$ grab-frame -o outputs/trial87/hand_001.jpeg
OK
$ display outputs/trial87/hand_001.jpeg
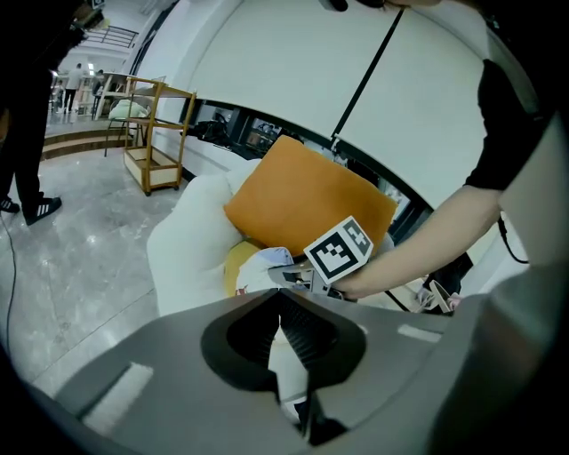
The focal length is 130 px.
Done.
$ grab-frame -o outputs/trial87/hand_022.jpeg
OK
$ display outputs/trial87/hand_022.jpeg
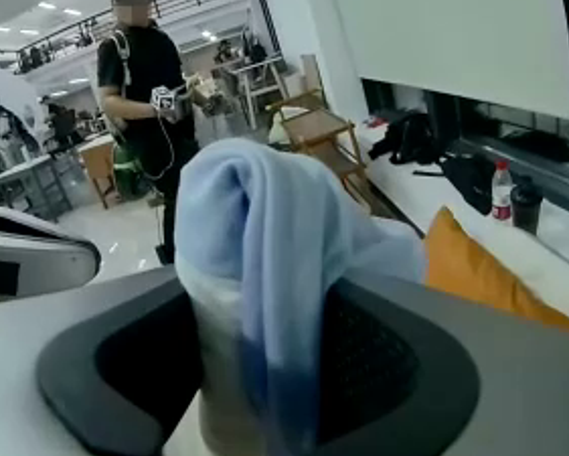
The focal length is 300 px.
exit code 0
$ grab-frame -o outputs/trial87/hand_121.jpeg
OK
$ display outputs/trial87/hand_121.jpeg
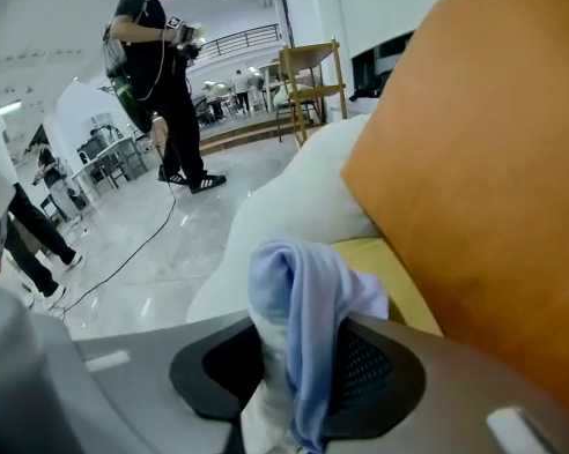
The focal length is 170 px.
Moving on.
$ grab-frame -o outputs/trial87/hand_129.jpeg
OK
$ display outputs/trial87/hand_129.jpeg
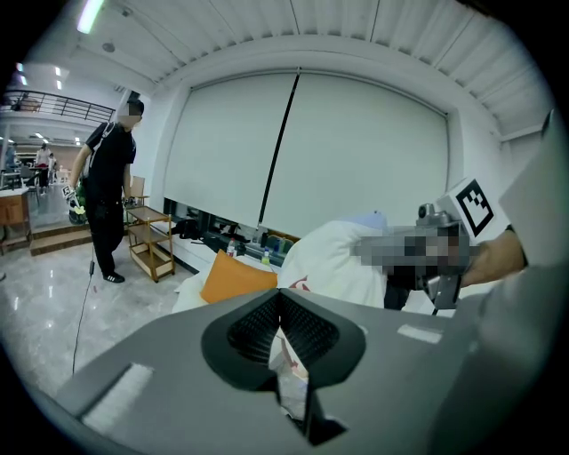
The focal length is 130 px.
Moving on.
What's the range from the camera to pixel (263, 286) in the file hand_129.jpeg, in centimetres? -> Maybe 84.8 cm.
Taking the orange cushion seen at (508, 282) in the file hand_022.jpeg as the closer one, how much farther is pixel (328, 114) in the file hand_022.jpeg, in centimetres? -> Pixel (328, 114) in the file hand_022.jpeg sits 111.2 cm further back.
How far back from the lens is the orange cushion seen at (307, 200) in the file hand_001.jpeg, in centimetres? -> Looks like 40.4 cm.
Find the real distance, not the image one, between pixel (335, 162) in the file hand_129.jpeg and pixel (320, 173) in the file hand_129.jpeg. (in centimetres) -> Approximately 16.5 cm.
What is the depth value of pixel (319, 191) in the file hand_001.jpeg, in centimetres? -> Depth: 40.4 cm.
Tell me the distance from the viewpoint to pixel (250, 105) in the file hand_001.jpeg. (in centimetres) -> Close to 81.0 cm.
